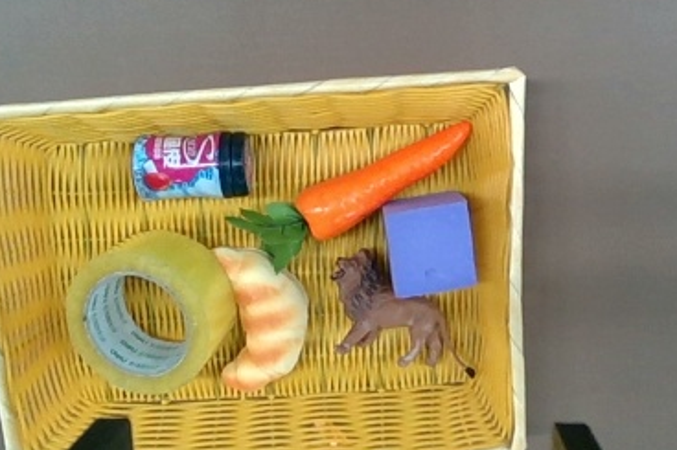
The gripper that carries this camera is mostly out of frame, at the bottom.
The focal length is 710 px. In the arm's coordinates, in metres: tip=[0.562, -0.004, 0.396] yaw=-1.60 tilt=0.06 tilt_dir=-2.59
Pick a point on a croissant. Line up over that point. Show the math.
Croissant: pixel (271, 298)
Going straight down, the gripper lands at: (361, 181)
Offset right in the picture: about -0.068 m
Offset up in the picture: about -0.087 m
Picture right, in the arm's axes = (cos(yaw), sin(yaw)) = (cos(-1.60), sin(-1.60)) = (-0.029, -1.000)
Picture up, in the arm's axes = (-sin(yaw), cos(yaw)) = (1.000, -0.029)
Move = offset right * picture right + offset up * picture up = -0.068 * (-0.029, -1.000) + (-0.087) * (1.000, -0.029) = (-0.085, 0.071) m
New position = tip + move = (0.562, -0.004) + (-0.085, 0.071) = (0.477, 0.067) m
Distance to move = sqrt((-0.085)^2 + 0.071^2) = 0.111 m
Lined up to begin with (within 0.02 m)? 0.111 >= 0.02, so no
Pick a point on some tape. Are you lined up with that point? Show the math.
Tape: pixel (140, 362)
Going straight down, the gripper lands at: (361, 181)
Offset right in the picture: about -0.165 m
Offset up in the picture: about -0.132 m
Picture right, in the arm's axes = (cos(yaw), sin(yaw)) = (cos(-1.60), sin(-1.60)) = (-0.029, -1.000)
Picture up, in the arm's axes = (-sin(yaw), cos(yaw)) = (1.000, -0.029)
Move = offset right * picture right + offset up * picture up = -0.165 * (-0.029, -1.000) + (-0.132) * (1.000, -0.029) = (-0.127, 0.169) m
New position = tip + move = (0.562, -0.004) + (-0.127, 0.169) = (0.435, 0.165) m
Distance to move = sqrt((-0.127)^2 + 0.169^2) = 0.211 m
Lined up (within 0.02 m)? 0.211 >= 0.02, so no
